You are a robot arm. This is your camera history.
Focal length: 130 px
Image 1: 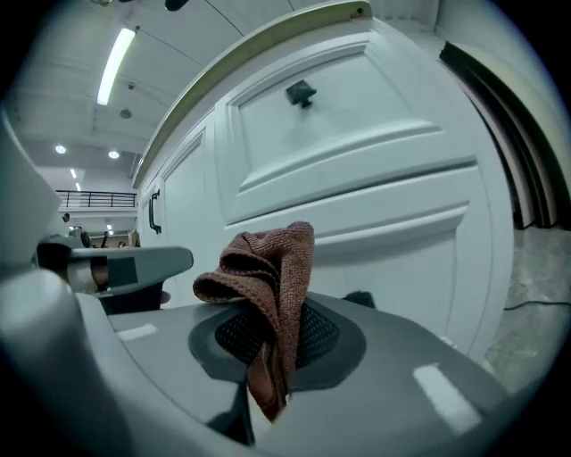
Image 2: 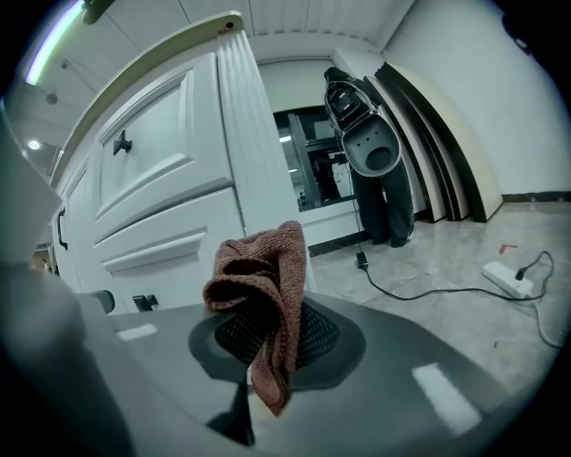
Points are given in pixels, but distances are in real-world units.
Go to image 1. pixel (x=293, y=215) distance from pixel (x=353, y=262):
2.8 inches
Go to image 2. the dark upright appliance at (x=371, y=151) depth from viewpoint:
27.5 inches
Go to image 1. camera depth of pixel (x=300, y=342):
3.1 inches
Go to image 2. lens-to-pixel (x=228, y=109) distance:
4.2 inches
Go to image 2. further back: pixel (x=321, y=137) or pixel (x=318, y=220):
pixel (x=321, y=137)
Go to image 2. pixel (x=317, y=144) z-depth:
53.6 inches
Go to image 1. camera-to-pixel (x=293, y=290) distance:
3.1 inches
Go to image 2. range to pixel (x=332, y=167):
56.7 inches
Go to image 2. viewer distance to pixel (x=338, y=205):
45.7 inches
